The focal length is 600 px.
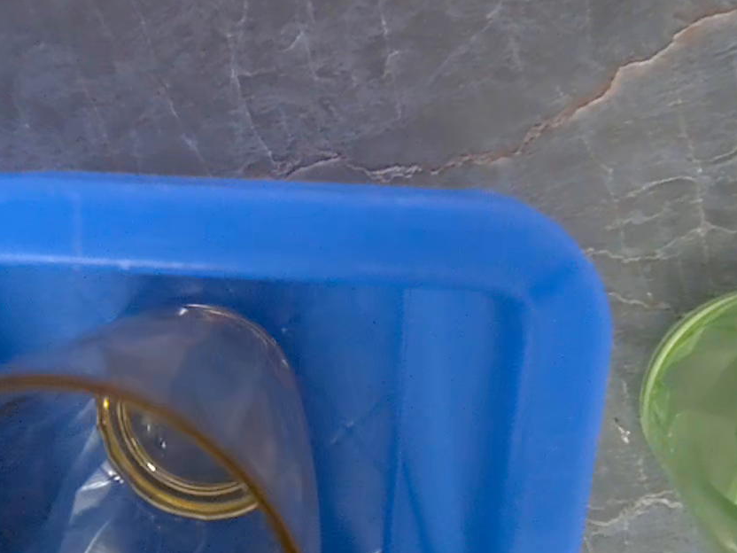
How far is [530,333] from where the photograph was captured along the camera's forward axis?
8.5cm

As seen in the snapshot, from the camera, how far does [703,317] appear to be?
0.18 m

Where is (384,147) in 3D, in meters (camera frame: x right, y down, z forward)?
(0.003, -0.035, 0.176)

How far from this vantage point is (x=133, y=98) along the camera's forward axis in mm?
169

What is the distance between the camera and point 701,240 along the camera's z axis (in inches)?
7.30

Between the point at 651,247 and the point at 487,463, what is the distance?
0.11 meters

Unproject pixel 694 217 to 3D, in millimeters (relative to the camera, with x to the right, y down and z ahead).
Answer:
(91, -15, 184)

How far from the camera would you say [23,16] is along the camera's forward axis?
0.536 ft

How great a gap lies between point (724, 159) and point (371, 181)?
0.10 m

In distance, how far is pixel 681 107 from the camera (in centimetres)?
17.9

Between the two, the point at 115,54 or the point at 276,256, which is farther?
the point at 115,54

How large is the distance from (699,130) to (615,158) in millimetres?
23

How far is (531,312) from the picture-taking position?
0.08 m

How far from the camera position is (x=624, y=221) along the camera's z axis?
7.22 inches

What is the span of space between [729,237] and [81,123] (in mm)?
190

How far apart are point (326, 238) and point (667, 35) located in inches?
5.46

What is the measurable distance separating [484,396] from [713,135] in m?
0.12

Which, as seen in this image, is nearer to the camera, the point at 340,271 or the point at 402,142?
the point at 340,271

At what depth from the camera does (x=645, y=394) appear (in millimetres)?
189

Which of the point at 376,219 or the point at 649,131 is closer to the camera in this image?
the point at 376,219

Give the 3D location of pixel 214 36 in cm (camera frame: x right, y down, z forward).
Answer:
(-4.4, -6.4, 16.8)
